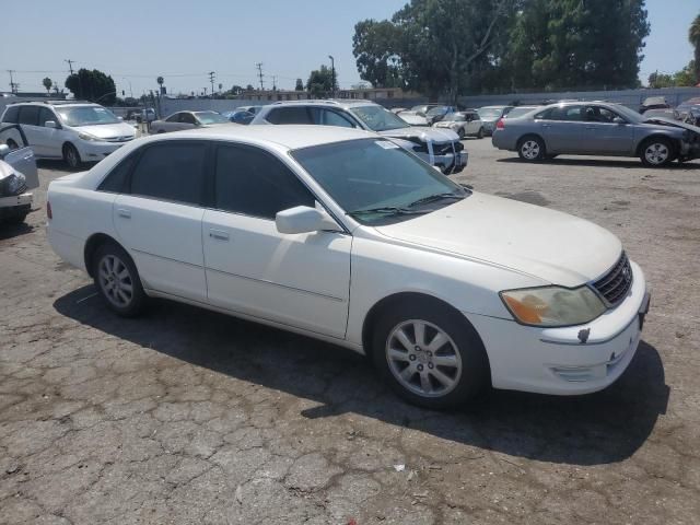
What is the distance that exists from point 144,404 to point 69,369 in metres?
0.89

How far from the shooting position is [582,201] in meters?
9.27

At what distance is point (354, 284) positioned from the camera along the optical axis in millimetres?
3395

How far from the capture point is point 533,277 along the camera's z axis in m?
3.00

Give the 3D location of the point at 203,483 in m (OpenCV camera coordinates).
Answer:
(-0.71, 1.07, 2.81)

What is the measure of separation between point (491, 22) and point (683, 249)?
49778mm

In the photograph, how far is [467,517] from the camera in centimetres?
253

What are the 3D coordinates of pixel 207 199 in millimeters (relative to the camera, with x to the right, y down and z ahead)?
(-1027, -453, 4172)

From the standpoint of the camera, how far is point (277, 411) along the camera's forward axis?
135 inches

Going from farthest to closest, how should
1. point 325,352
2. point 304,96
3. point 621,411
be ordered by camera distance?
point 304,96 > point 325,352 > point 621,411

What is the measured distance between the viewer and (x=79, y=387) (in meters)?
3.80

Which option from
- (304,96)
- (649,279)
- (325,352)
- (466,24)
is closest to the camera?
(325,352)

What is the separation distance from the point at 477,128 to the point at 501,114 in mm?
1953

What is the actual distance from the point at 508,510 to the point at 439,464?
0.43 meters

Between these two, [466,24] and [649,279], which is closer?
[649,279]

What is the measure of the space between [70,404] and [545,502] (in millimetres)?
2809

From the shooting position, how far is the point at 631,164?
541 inches

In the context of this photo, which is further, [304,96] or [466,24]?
[304,96]

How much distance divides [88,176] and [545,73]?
167 feet

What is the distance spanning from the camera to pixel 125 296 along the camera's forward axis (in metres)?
4.79

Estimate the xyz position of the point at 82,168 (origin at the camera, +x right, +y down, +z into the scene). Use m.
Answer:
(-6.72, -2.35, 14.56)

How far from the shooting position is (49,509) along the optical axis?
106 inches

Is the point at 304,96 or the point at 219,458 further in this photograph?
the point at 304,96
